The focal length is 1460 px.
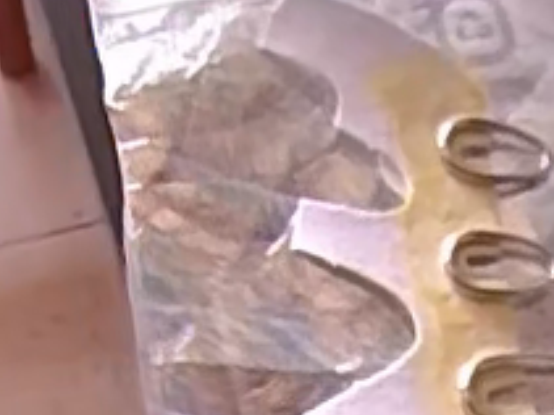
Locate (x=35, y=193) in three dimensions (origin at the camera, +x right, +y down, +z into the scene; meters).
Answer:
(-0.202, -0.012, 1.221)

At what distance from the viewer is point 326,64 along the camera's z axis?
393mm

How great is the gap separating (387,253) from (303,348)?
33mm

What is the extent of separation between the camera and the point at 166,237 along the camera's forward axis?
14.68 inches

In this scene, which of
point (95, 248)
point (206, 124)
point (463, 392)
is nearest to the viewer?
point (463, 392)

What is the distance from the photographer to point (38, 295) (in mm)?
1184

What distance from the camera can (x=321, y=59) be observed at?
1.292 feet

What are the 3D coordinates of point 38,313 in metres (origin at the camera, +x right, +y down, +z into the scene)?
(-0.195, 0.086, 1.182)

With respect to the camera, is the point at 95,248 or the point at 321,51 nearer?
the point at 321,51

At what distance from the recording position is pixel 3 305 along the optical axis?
1180mm

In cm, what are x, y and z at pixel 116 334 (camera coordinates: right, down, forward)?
(-13.0, 10.4, 118.4)

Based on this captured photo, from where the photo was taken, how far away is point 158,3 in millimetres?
408

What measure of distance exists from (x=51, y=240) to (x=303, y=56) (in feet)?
2.730

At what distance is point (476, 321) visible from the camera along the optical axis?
0.357 meters

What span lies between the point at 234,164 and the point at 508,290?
78mm

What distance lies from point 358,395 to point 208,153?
7.9cm

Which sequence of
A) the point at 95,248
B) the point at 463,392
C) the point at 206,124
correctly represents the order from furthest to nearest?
the point at 95,248, the point at 206,124, the point at 463,392

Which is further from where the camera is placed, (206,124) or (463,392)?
(206,124)

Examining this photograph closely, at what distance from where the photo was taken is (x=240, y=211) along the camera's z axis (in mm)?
379

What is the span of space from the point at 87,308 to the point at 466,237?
846 millimetres

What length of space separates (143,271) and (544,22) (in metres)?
0.136

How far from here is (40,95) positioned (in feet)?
4.203
